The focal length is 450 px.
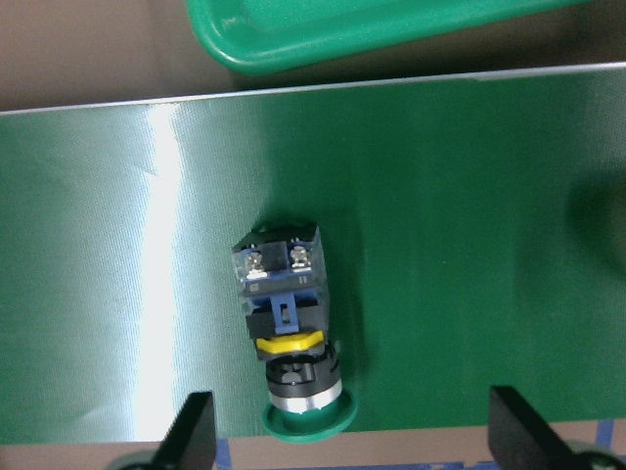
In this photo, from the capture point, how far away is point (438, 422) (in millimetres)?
203

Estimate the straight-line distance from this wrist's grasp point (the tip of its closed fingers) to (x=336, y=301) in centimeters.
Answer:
4.3

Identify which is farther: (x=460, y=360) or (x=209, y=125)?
(x=460, y=360)

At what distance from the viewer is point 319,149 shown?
17.5 centimetres

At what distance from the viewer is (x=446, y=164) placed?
0.175 metres

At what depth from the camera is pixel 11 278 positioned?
0.625 ft

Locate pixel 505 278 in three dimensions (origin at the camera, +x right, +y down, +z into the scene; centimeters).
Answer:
(7.8, 1.8, 18.6)

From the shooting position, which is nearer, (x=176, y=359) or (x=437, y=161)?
(x=437, y=161)

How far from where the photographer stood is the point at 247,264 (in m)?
0.161

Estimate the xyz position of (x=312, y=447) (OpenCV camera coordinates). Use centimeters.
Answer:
(-0.2, 13.9, 29.8)

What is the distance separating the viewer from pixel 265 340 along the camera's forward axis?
16.5 cm

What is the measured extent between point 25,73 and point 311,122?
0.166 meters

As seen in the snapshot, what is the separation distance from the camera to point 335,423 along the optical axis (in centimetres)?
18.1

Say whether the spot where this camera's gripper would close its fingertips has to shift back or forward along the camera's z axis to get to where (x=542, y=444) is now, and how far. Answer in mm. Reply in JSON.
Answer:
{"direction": "back", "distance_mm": 50}

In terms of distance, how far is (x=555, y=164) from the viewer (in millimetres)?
174

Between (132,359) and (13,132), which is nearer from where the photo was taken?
(13,132)

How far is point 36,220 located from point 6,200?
0.014m

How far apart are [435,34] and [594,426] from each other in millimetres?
261

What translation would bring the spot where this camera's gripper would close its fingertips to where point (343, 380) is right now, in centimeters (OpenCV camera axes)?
(0.1, 0.6, 3.9)

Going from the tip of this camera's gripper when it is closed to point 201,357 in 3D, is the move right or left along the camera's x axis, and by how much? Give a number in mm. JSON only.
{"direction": "left", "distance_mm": 61}

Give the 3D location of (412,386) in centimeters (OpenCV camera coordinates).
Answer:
(4.3, 6.6, 19.9)

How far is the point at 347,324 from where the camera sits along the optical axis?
0.193 meters

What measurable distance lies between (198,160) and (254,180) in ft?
0.076

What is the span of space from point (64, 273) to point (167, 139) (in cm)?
7.3

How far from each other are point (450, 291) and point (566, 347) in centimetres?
5.7
